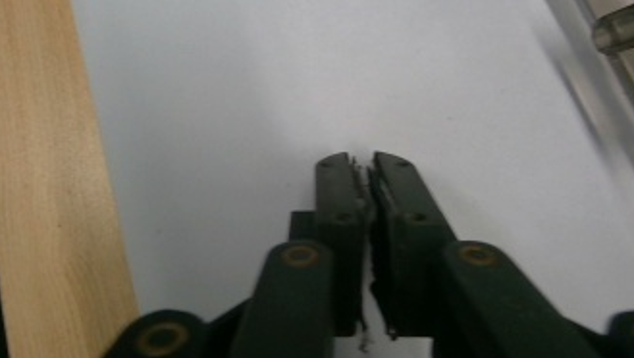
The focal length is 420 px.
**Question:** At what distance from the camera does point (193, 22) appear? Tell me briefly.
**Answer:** Point (193, 22) lies at roughly 12.5 cm from the camera.

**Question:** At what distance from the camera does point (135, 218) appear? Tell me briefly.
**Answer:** Point (135, 218) lies at roughly 11.7 cm from the camera.

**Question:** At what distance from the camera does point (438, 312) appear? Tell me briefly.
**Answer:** Point (438, 312) lies at roughly 7.0 cm from the camera.

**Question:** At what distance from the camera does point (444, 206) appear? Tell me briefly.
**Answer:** Point (444, 206) lies at roughly 11.0 cm from the camera.

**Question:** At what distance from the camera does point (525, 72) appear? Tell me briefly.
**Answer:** Point (525, 72) lies at roughly 11.5 cm from the camera.

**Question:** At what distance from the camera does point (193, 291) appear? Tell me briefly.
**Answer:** Point (193, 291) lies at roughly 11.2 cm from the camera.

